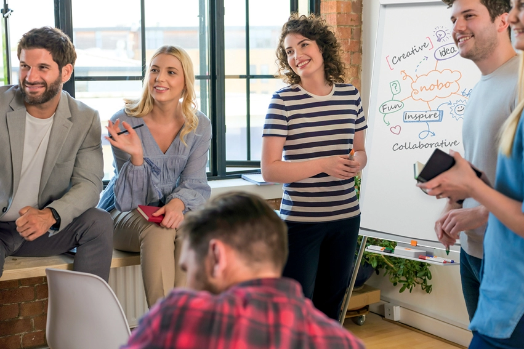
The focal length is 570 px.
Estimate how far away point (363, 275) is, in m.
3.510
